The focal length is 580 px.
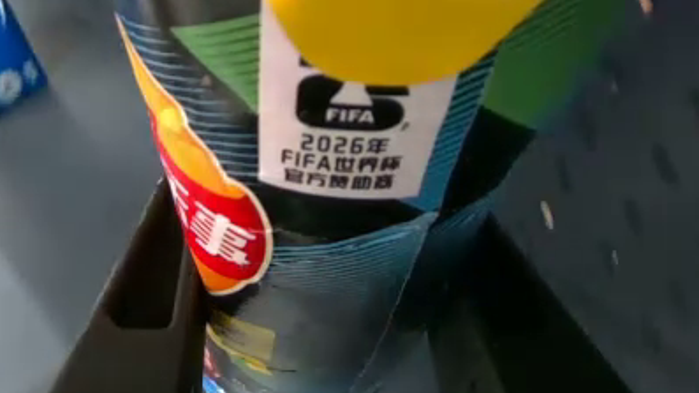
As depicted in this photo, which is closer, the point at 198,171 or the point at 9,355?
the point at 198,171

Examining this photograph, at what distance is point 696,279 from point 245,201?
22.3 centimetres

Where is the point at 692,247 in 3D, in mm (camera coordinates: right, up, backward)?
(124, -18, -231)

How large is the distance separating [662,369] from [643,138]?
109mm

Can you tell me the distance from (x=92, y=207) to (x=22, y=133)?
112 mm

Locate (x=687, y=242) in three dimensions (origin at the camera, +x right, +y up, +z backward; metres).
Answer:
(0.123, -0.016, -0.232)

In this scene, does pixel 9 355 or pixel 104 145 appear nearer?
pixel 9 355

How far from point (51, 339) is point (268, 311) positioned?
0.957 ft

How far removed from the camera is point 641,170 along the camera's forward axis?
0.228 metres

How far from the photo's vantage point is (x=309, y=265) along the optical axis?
0.074 m

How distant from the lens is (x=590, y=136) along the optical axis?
23.5cm

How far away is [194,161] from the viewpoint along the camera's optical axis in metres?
0.064

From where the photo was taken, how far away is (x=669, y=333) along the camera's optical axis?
0.257m

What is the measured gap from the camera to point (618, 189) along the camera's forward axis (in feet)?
0.784

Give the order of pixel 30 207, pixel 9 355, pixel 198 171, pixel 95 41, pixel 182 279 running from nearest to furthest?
1. pixel 198 171
2. pixel 182 279
3. pixel 9 355
4. pixel 30 207
5. pixel 95 41

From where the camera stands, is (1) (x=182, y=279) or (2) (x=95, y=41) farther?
(2) (x=95, y=41)

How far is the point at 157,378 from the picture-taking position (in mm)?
73

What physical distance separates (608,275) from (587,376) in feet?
0.649

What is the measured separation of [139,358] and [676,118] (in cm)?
19.9

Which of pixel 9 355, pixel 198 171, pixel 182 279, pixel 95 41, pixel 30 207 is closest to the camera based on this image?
pixel 198 171

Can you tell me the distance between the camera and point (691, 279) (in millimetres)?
238

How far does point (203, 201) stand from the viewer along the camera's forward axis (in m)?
0.070

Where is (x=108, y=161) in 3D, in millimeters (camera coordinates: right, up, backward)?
(-178, 26, -407)
